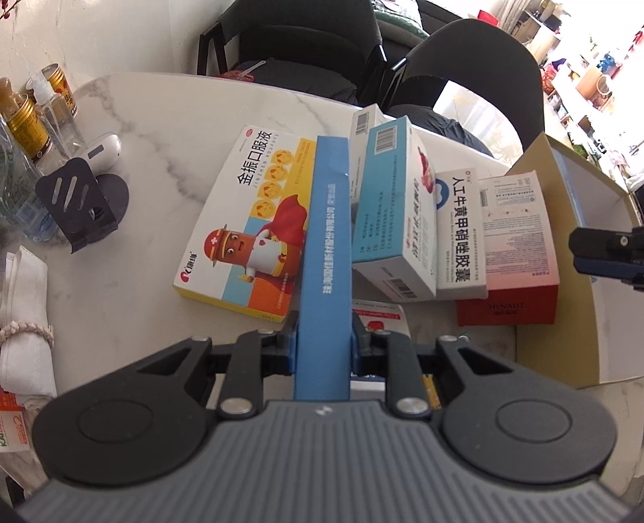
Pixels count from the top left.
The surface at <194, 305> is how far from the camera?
23.5 cm.
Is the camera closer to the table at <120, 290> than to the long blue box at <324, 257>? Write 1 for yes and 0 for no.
0
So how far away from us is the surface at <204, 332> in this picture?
22.7 cm.
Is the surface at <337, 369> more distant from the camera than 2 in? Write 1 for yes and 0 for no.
1
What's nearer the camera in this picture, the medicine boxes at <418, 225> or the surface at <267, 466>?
The surface at <267, 466>.
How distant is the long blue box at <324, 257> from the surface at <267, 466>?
11.1 cm.
